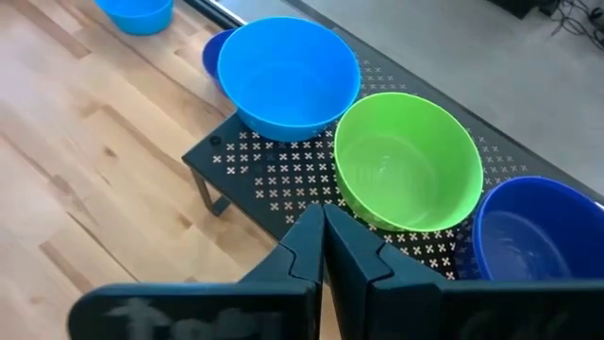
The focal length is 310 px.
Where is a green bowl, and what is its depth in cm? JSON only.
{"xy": [410, 166], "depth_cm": 28.3}
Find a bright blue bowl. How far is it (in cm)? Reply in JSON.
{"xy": [142, 17], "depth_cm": 46.8}
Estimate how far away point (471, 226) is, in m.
0.23
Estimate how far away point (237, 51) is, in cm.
26.8
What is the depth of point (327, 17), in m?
1.87
